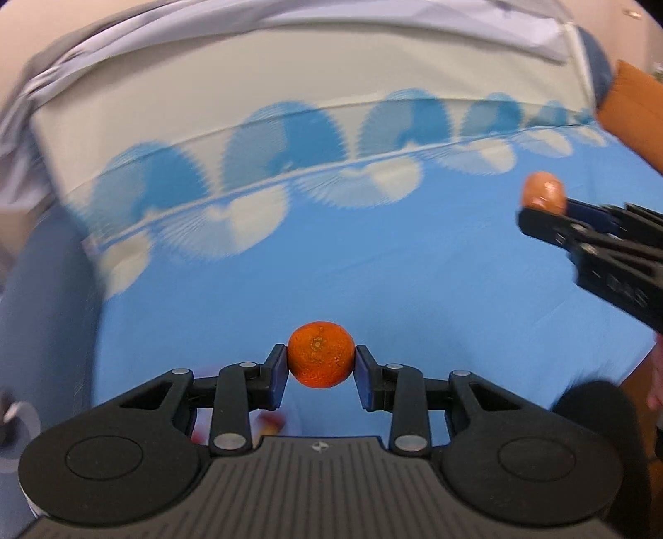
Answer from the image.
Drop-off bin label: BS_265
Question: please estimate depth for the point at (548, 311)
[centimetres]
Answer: 37.8 cm

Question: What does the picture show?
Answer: A black gripper holds a small orange citrus fruit in front of a blue and cream patterned cloth, while another gripper at the right holds a shiny orange object.

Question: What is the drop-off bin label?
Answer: The drop-off bin label is BS_265.

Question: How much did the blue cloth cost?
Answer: Can't tell from the photo

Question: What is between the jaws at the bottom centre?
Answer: A small orange citrus fruit

